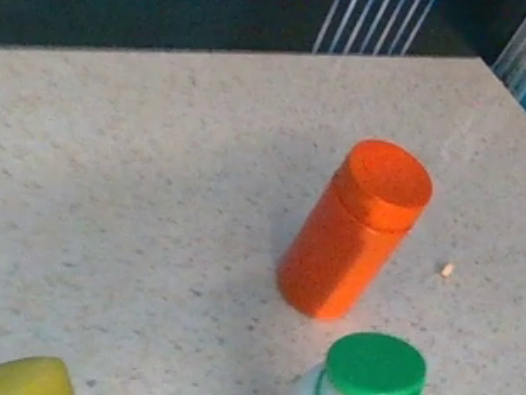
For a two-finger grasp, how wide is the orange bottle? Measure in centimetres.
Edge to edge, the orange bottle spans 5.0 centimeters.
i need the depth for the orange bottle
Measure in centimetres.
The orange bottle lies at roughly 34.0 centimeters from the camera.
Q: distance between the orange bottle located at 377,194 and the green cap located at 374,368? Measure in centimetres.
The orange bottle located at 377,194 and the green cap located at 374,368 sit about 10.7 centimeters from each other.
What is the depth value of the green cap? Measure in centimetres.
In this image, the depth of the green cap is roughly 25.3 centimeters.
How long is the orange bottle at its longest point? Measure in centimetres.
From one end to the other, the orange bottle is roughly 11.5 centimeters.
